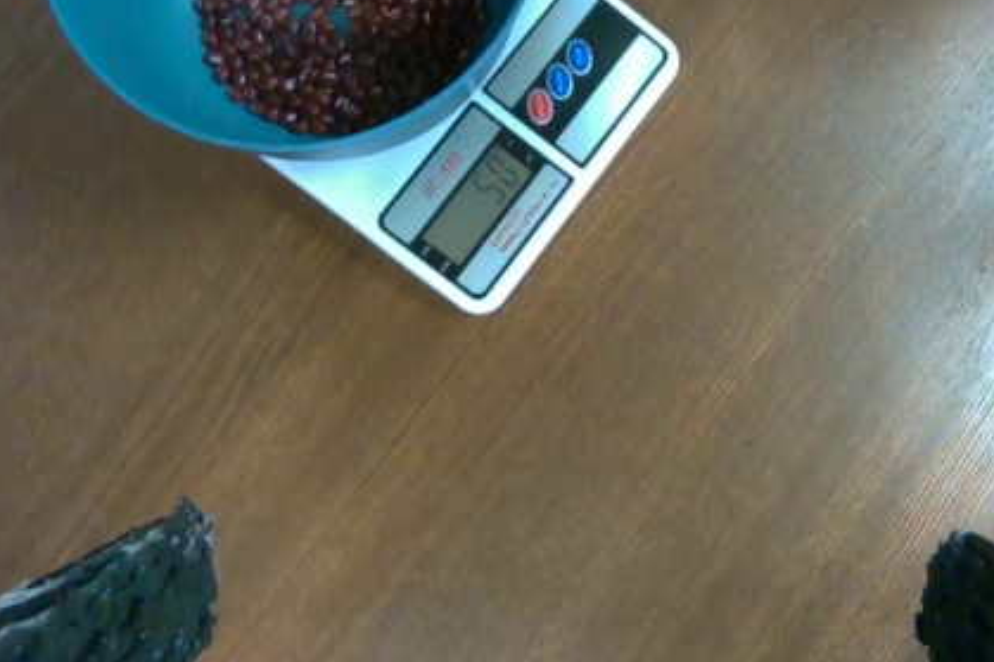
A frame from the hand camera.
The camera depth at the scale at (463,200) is 0.33 meters.
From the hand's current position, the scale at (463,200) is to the left.
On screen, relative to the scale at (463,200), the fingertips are lower.
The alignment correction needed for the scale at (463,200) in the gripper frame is 0.05 meters left and 0.04 meters down.
